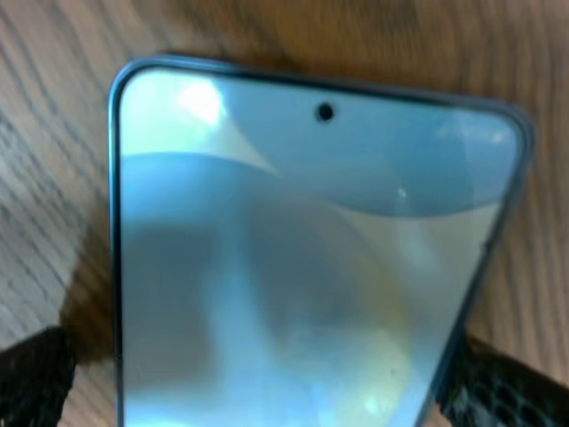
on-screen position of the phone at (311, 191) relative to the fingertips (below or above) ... Above.
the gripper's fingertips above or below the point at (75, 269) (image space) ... Below.
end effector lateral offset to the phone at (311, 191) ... Right: 0.011 m.
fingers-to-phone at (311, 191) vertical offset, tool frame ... Up: 0.044 m.
